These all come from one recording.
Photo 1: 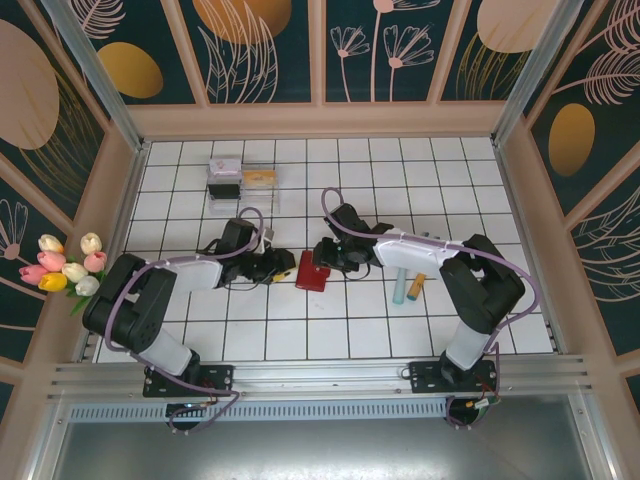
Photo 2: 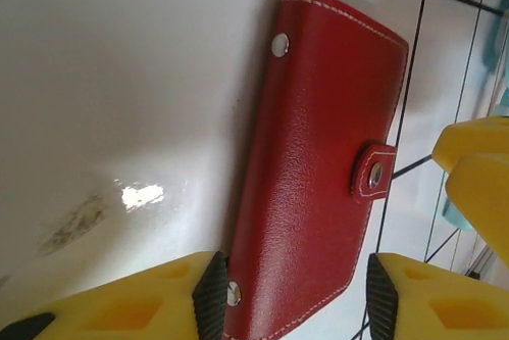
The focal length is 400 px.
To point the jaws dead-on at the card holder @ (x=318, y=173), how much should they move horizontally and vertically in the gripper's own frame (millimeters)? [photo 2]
right: 7 / up: 4
